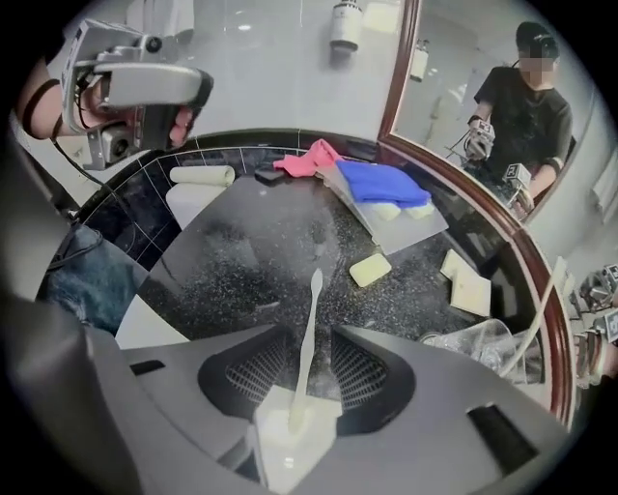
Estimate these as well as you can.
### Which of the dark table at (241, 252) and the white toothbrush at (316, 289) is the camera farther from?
dark table

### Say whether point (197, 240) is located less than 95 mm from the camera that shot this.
no

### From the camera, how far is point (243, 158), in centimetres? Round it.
48

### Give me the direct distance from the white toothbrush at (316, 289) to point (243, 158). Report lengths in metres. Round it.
0.57

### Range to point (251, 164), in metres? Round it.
0.50

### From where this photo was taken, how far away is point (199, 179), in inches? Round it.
21

